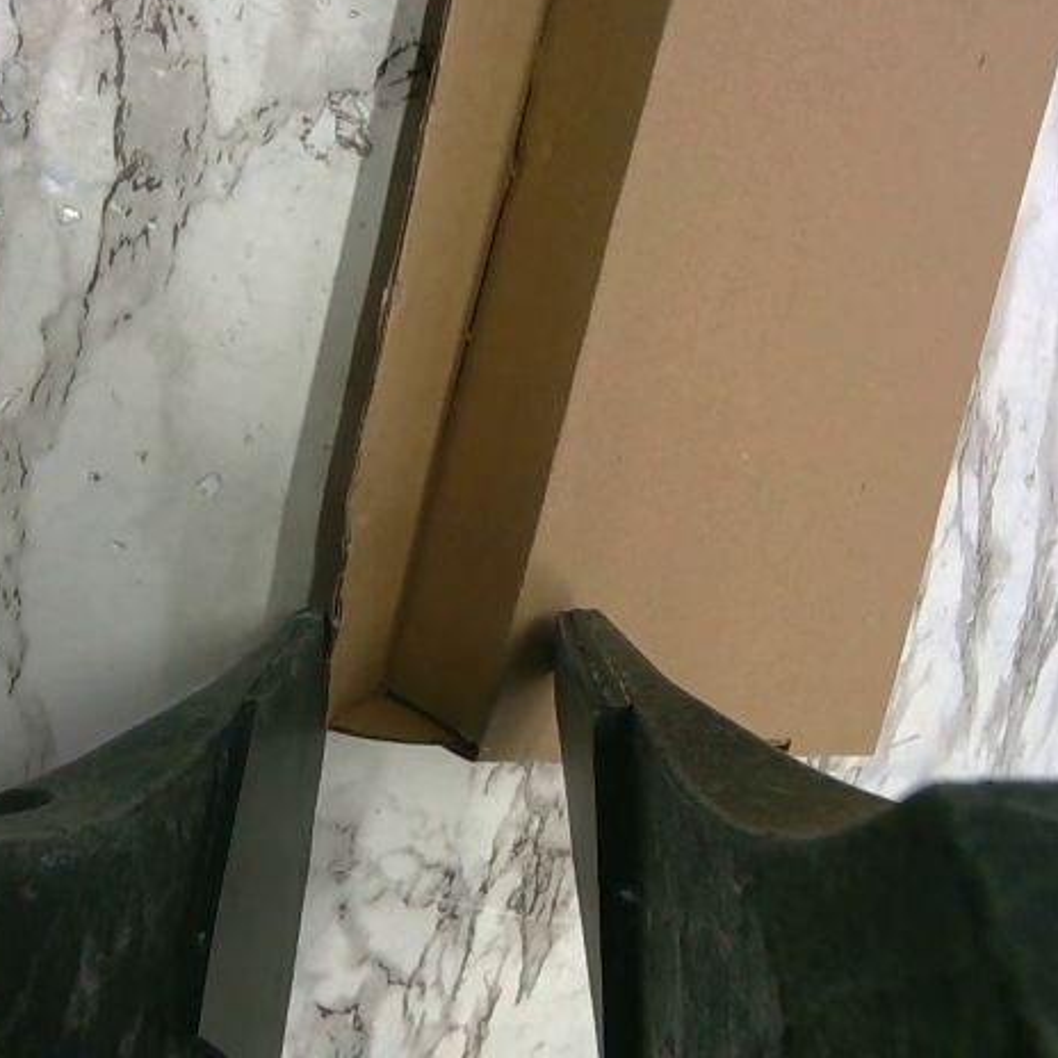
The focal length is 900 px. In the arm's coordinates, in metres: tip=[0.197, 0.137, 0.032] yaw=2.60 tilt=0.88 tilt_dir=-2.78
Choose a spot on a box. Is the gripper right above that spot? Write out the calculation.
Box: pixel (714, 201)
Spot straight below the gripper: (442, 624)
Error right in the picture ~ 0.048 m
Error up in the picture ~ 0.069 m
Picture right, in the arm's axes = (cos(yaw), sin(yaw)) = (cos(2.60), sin(2.60)) = (-0.857, 0.516)
Picture up, in the arm's axes = (-sin(yaw), cos(yaw)) = (-0.516, -0.857)
Move = error right * picture right + error up * picture up = 0.048 * (-0.857, 0.516) + 0.069 * (-0.516, -0.857) = (-0.077, -0.034) m
New position = tip + move = (0.197, 0.137) + (-0.077, -0.034) = (0.120, 0.103) m
Distance to move = sqrt((-0.077)**2 + (-0.034)**2) = 0.084 m
Lined up (within 0.02 m)? 0.084 >= 0.02, so no
